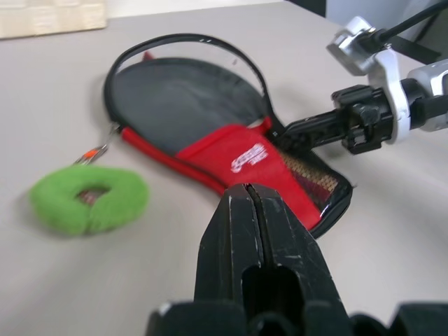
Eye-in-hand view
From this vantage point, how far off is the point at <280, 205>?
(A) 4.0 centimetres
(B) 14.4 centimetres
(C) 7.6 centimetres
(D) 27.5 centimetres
C
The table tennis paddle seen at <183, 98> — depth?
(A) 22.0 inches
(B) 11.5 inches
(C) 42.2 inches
B
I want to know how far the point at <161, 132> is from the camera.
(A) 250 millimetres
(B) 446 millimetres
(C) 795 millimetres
A
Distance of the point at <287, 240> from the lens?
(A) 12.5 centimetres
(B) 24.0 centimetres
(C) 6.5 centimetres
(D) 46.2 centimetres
C
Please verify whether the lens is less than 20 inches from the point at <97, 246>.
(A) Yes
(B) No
A
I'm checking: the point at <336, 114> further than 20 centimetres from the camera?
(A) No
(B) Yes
B
